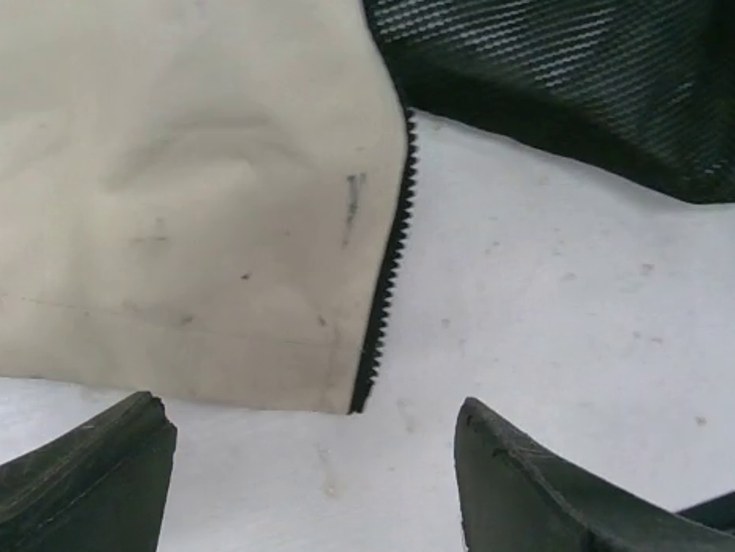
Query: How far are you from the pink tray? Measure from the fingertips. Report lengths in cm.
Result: No pink tray visible
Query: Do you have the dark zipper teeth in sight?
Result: Yes
